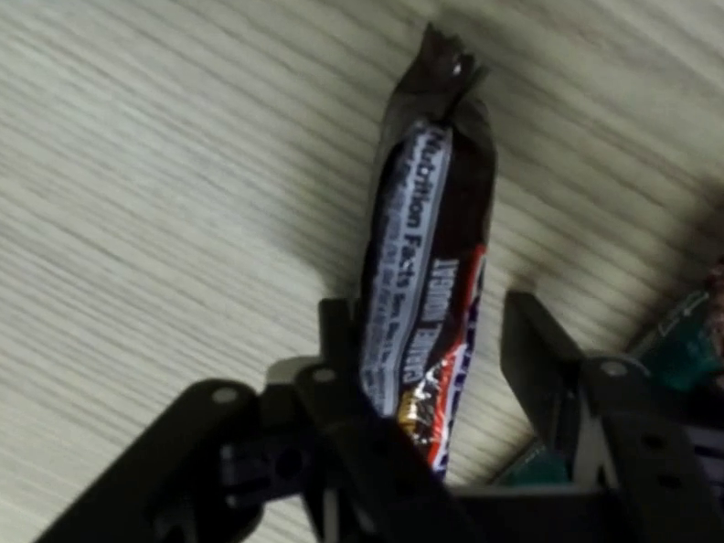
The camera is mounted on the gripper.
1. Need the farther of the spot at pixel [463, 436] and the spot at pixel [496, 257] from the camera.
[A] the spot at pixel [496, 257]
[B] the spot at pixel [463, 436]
[B] the spot at pixel [463, 436]
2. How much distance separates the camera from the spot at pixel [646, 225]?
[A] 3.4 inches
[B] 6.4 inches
[B] 6.4 inches
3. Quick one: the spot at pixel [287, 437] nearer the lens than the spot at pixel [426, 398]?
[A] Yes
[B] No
[A] Yes
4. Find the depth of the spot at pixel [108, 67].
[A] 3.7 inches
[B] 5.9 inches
[B] 5.9 inches
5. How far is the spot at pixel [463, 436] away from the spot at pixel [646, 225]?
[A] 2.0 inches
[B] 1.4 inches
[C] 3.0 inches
[C] 3.0 inches
